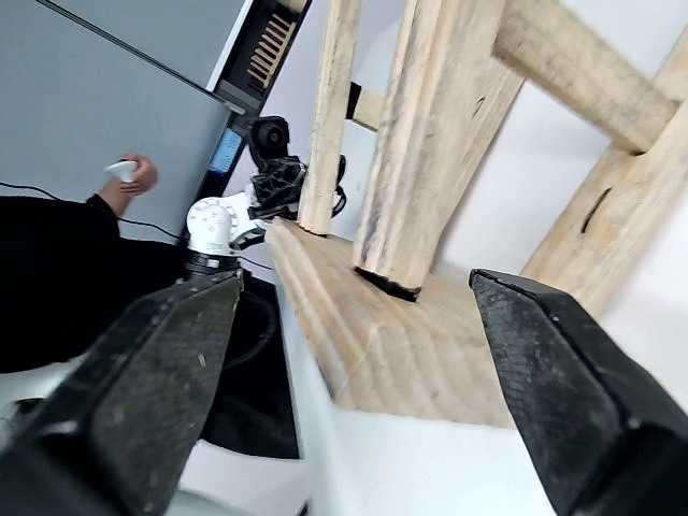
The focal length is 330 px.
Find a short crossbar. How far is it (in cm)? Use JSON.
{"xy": [581, 65], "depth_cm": 14.0}
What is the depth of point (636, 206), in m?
0.15
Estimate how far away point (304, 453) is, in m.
0.37
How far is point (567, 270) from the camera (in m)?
0.17
